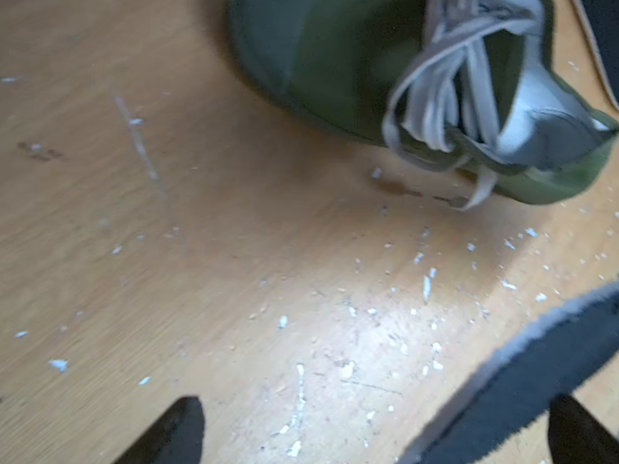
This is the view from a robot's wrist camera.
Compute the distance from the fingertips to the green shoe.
148mm
